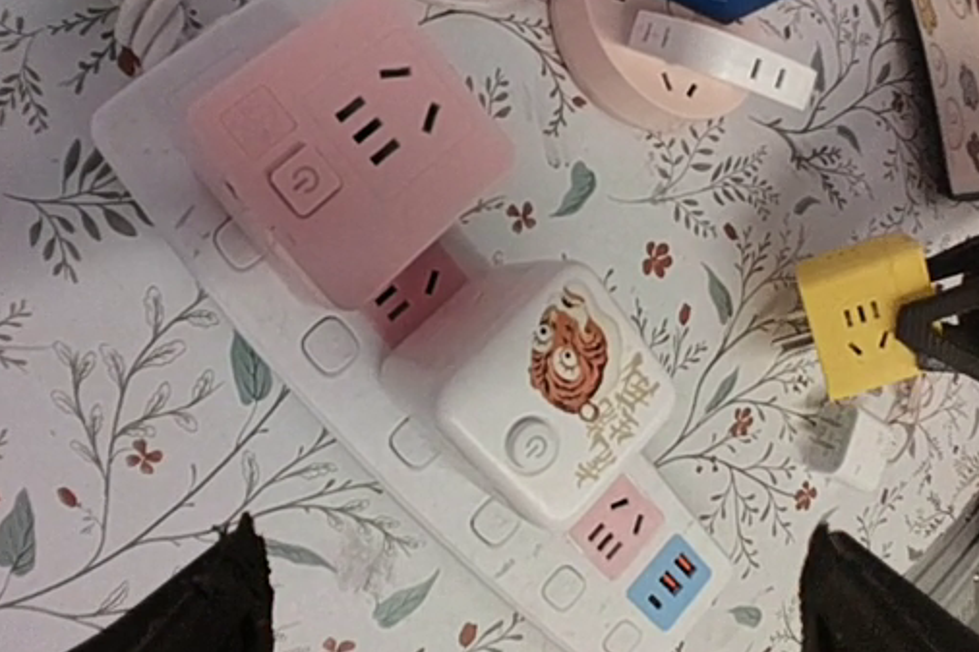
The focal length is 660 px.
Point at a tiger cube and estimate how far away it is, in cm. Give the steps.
Position in the image: (533, 374)
Opposite edges: (467, 457), (612, 298)
Size in pixels = √((612 − 467)² + (457 − 298)²) = 215 px
Actual size ≈ 5.5 cm
Distance = focal length × actual size ÷ size in pixels = 660 × 5.5 ÷ 215 = 16.9 cm
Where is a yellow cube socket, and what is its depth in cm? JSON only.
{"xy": [856, 289], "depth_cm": 26.6}
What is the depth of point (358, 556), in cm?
21.9
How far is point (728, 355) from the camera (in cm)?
30.6
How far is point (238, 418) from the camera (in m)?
0.206
